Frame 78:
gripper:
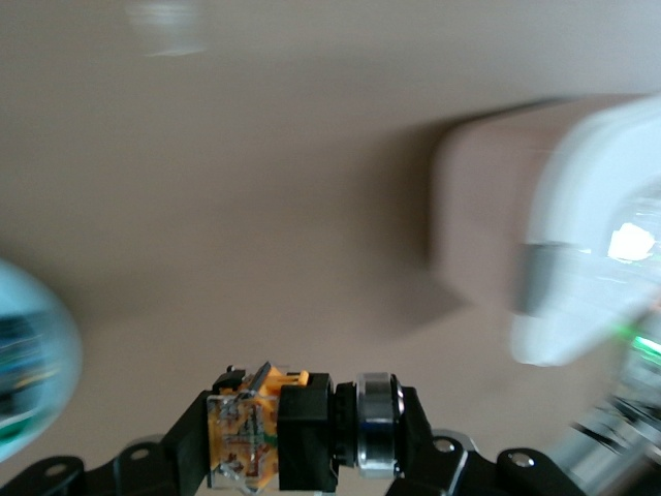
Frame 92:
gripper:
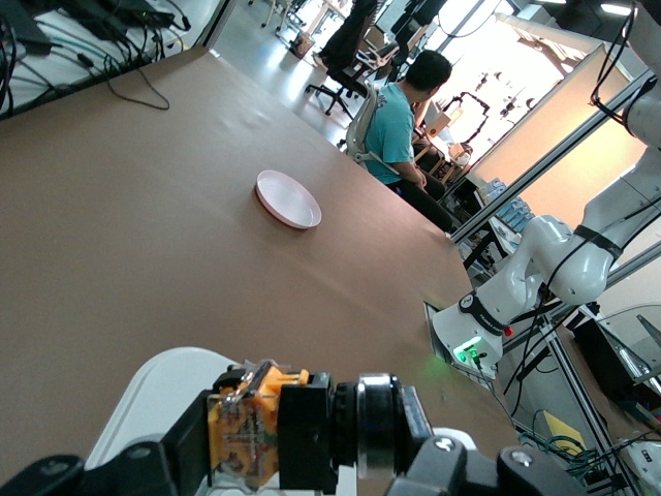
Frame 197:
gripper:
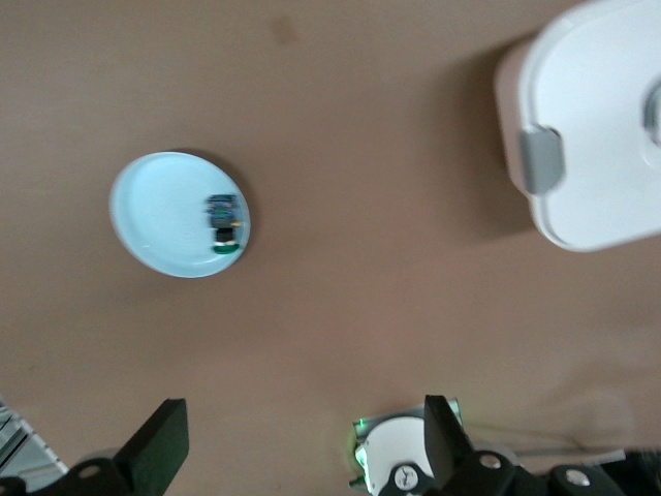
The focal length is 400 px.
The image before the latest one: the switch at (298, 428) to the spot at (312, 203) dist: 936 millimeters
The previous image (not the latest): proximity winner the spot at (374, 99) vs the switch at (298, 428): the switch at (298, 428)
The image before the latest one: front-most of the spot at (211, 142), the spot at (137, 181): the spot at (137, 181)
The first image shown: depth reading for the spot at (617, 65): 516 millimeters
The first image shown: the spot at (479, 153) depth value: 350 millimeters
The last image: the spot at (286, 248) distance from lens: 592 millimeters
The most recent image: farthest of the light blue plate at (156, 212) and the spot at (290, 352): the spot at (290, 352)
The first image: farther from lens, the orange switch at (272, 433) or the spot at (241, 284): the spot at (241, 284)
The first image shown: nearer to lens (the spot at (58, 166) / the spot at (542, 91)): the spot at (58, 166)
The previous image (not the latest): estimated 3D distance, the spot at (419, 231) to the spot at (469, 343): 602 millimeters
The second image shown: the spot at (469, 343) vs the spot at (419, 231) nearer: the spot at (469, 343)
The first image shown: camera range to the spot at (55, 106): 241 millimeters
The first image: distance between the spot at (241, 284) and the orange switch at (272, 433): 235 millimeters
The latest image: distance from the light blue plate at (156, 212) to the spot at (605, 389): 810 millimeters
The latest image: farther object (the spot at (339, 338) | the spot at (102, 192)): the spot at (339, 338)
